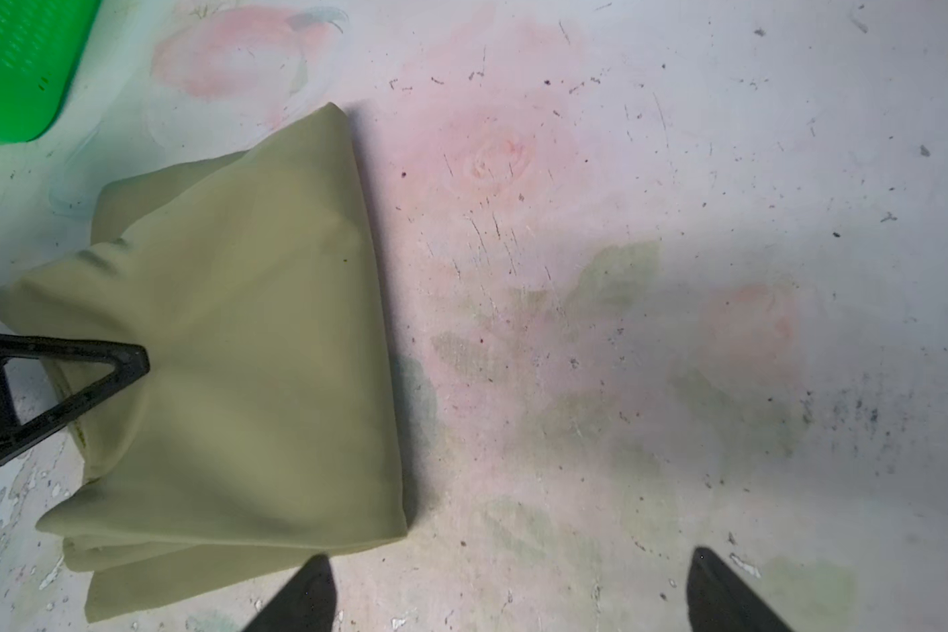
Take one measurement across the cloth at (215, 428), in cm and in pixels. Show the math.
Real span ≈ 26.4 cm
Edges: (158, 171), (249, 578)
Span in pixels = sqrt((249 - 158)^2 + (578 - 171)^2) = 417 px
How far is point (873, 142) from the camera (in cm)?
20.4
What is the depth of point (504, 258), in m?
0.240
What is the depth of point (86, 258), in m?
0.261
